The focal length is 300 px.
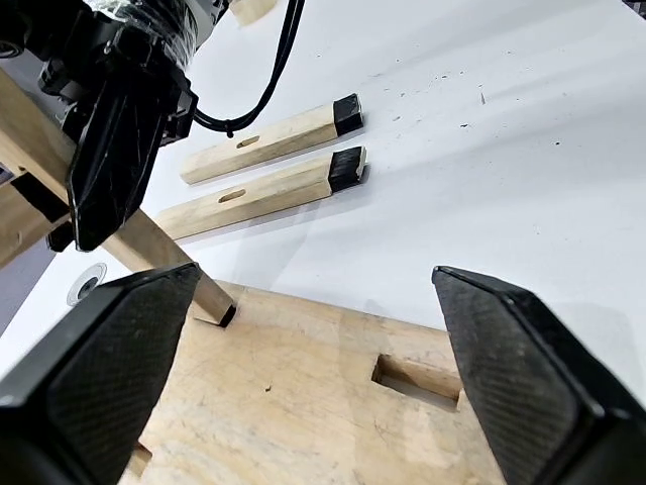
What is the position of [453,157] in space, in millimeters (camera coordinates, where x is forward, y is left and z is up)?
(229, -97, 77)

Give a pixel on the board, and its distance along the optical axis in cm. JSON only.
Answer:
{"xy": [304, 405], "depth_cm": 14.8}

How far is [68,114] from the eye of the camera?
0.141m

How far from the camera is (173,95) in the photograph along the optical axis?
153 mm

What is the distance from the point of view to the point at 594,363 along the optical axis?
2.08 inches

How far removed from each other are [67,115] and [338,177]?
0.168 metres

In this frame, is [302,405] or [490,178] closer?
[302,405]

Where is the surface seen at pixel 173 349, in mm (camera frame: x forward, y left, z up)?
(86, 42, -25)

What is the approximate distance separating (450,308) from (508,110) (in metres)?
0.215

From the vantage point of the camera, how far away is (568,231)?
0.538 ft

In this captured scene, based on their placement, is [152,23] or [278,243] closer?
[152,23]

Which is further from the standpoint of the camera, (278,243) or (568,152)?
(278,243)

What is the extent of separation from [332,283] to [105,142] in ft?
0.480

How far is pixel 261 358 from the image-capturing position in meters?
0.173

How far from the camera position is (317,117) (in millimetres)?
310

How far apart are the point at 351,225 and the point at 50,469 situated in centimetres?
21.1

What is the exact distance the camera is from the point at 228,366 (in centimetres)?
17.9

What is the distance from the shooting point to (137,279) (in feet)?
0.241
